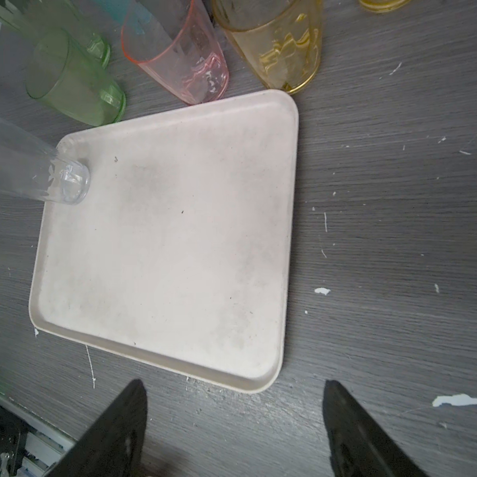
<question>How far left or right of the fingertips is the tray at (160, 280)?</question>
<answer>9.3 centimeters to the left.</answer>
<question>Project the fingertip-to-tray at (160, 280) vector onto the approach axis: how long is it?</question>
<answer>19.0 centimeters.</answer>
